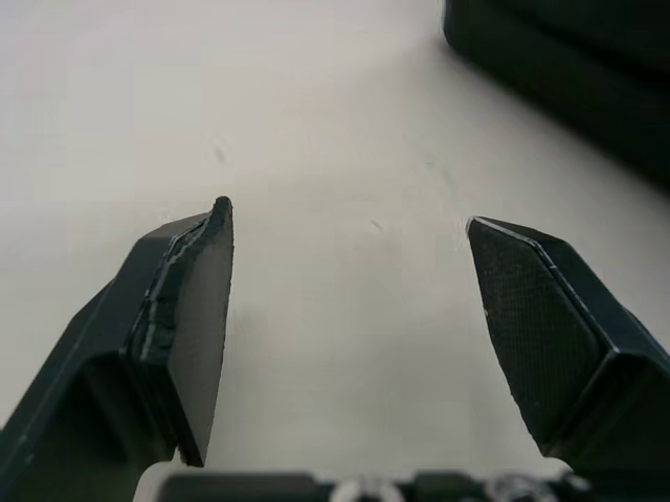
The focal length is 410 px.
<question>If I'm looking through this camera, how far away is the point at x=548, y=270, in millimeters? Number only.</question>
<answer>67</answer>
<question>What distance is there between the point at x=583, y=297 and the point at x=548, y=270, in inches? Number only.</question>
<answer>0.3</answer>
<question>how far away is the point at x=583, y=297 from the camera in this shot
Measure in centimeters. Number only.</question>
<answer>6.2</answer>
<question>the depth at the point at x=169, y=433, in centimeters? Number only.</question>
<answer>6.2</answer>
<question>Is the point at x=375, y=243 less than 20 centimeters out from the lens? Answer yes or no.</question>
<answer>yes</answer>
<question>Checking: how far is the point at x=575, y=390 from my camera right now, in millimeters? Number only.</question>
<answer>61</answer>
